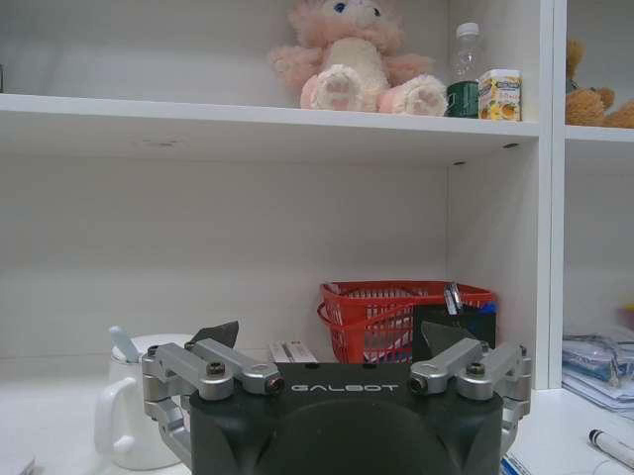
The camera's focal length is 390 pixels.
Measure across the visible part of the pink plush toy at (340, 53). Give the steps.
True span: about 23.6 cm
Opposite edges: (275, 50), (429, 58)
Span in pixels = sqrt((429 - 275)^2 + (58 - 50)^2) = 154 px
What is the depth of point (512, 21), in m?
0.547
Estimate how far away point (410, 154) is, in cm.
60.7
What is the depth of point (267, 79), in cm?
67.4
